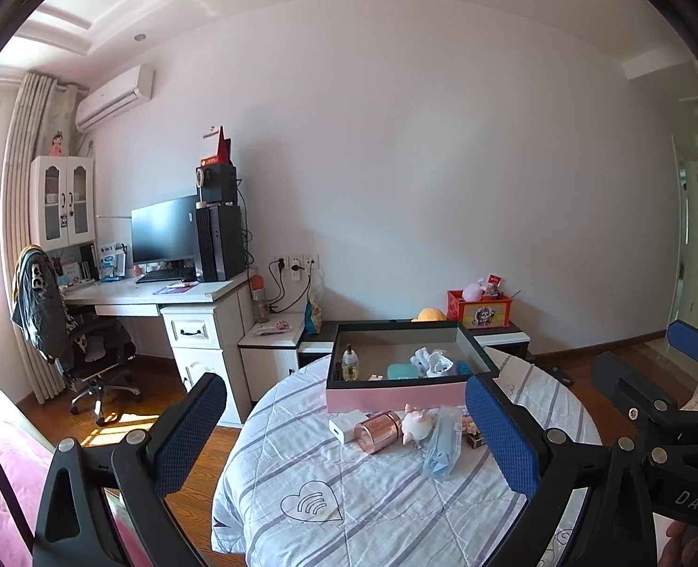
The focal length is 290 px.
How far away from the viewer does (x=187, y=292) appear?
45.79 inches

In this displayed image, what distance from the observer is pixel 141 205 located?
5.183 feet

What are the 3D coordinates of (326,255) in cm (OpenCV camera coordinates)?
(-12.5, -15.8, 160.4)

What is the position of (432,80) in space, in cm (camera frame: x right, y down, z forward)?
(49.7, -120.5, 135.9)

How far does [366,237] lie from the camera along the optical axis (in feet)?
5.17

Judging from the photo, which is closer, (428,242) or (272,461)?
(272,461)

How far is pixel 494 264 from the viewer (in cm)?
157.4

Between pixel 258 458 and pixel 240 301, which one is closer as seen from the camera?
pixel 258 458

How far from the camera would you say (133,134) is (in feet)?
4.82

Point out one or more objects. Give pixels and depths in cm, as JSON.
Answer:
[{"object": "white charger block", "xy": [343, 428], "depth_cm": 36.2}, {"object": "rose-gold cylinder", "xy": [379, 431], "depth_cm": 33.5}, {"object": "small pink pig toy", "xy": [417, 427], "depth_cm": 32.5}]

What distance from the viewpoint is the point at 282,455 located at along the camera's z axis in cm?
33.0

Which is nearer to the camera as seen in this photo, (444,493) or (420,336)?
(444,493)

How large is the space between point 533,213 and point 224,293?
179.3 cm

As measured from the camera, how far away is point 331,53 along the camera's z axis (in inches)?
52.80

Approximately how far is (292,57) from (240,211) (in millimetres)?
1034

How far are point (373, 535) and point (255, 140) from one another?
1768 mm

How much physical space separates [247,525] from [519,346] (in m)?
1.46

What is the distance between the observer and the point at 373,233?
1.57 metres
